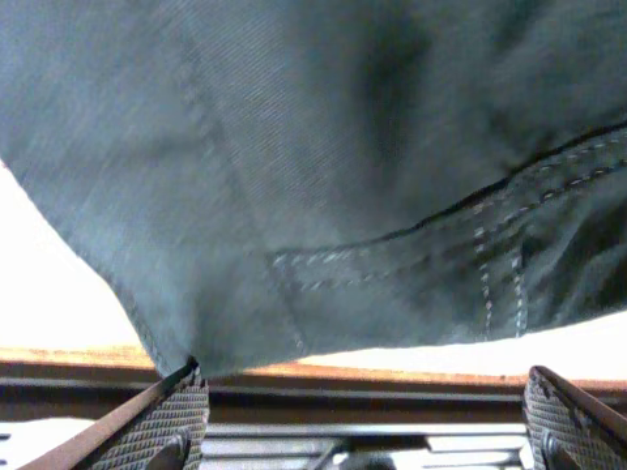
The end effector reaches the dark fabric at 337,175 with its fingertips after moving 0.7 cm to the left, 4.0 cm up and 2.9 cm forward.
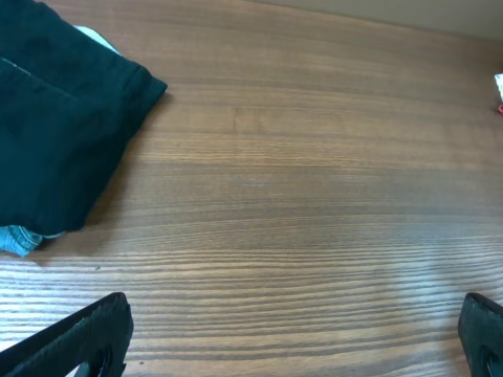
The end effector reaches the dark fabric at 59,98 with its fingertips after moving 25.1 cm to the left, 0.2 cm up and 28.7 cm forward.
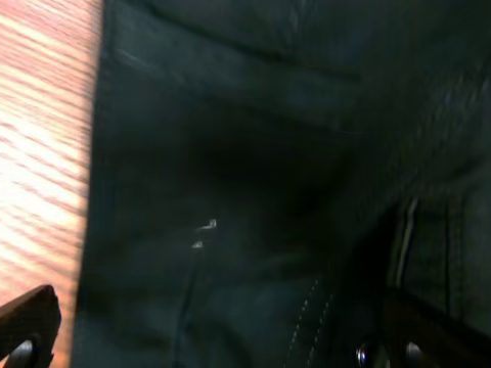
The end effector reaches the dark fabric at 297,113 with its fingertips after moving 2.5 cm to the right, 4.5 cm up and 3.7 cm forward.
